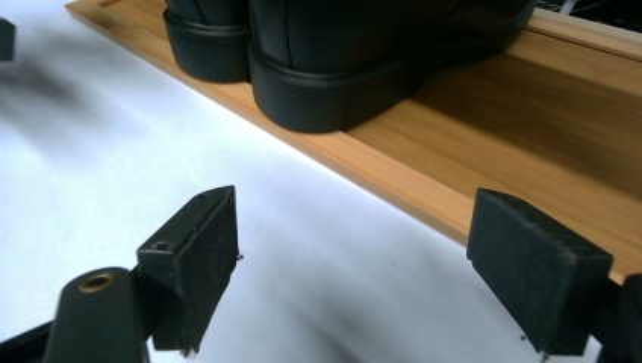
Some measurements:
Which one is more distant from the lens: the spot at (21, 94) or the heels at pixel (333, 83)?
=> Measured from the camera, the farther of the spot at (21, 94) and the heels at pixel (333, 83) is the spot at (21, 94).
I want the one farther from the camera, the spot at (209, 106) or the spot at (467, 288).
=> Of the spot at (209, 106) and the spot at (467, 288), the camera is farther from the spot at (209, 106).
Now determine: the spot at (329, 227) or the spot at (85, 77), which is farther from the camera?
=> Checking the spot at (329, 227) against the spot at (85, 77), the farther from the camera turns out to be the spot at (85, 77).
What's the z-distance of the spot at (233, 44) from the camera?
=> The camera's distance to the spot at (233, 44) comes out to 205 mm.
